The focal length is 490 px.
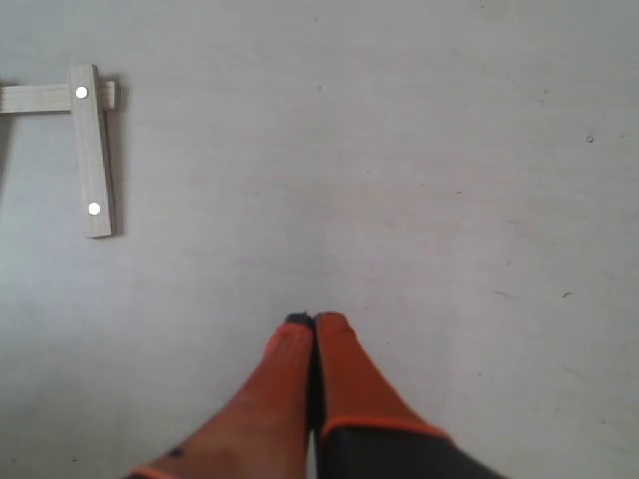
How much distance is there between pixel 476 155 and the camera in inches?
11.44

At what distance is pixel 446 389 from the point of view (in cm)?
27.6

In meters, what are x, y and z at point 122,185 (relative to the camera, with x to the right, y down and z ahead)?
(-0.125, -0.022, 0.316)

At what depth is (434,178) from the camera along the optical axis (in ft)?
0.958

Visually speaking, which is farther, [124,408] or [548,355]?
[124,408]

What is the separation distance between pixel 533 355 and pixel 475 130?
13.2cm

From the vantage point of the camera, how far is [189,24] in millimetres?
326

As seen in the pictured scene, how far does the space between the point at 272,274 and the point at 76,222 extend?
131 millimetres

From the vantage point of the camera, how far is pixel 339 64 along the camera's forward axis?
30.9 cm

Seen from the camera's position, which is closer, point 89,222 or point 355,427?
point 355,427

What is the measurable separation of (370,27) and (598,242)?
184 millimetres

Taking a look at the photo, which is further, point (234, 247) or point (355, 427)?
point (234, 247)

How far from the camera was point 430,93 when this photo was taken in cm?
29.9

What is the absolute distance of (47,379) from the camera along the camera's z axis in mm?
305

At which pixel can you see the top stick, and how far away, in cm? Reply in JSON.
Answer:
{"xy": [35, 97], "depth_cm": 32.1}

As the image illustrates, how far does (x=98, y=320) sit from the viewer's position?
306mm

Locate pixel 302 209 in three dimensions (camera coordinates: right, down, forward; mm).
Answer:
(-10, -6, 299)

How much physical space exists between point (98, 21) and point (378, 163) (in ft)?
0.698
